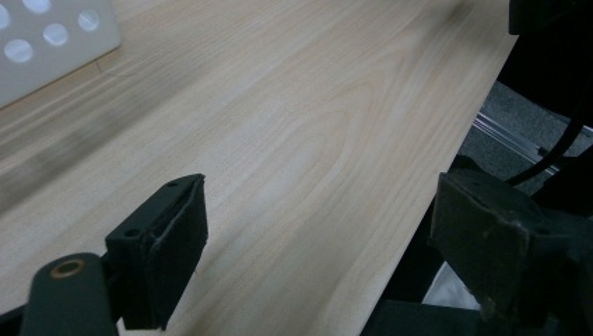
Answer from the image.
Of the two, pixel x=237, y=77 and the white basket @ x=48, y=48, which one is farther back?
Pixel x=237, y=77
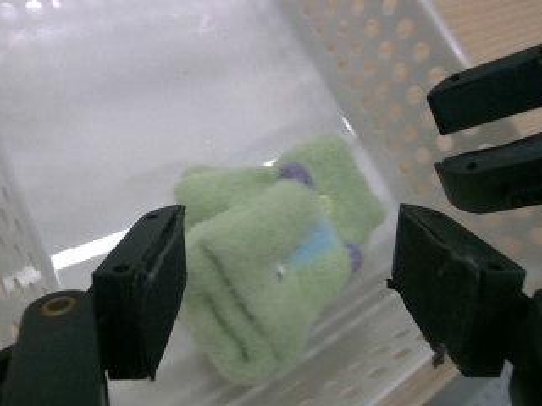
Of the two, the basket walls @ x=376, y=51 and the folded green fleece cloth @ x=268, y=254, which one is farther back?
The basket walls
